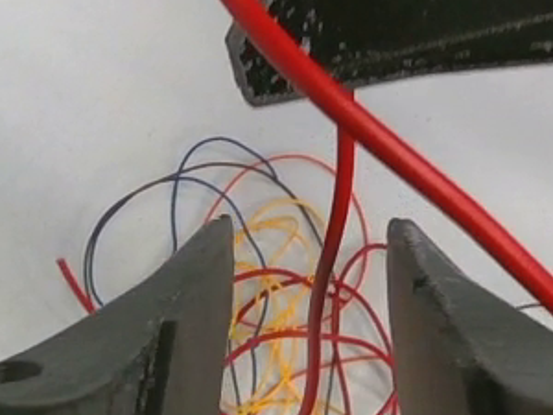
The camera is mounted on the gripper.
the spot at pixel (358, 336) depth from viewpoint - 0.416 m
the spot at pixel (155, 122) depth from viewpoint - 0.443 m
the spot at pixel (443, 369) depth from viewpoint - 0.085 m
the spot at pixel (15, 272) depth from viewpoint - 0.412 m
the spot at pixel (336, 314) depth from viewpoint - 0.410 m
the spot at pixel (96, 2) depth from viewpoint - 0.462 m
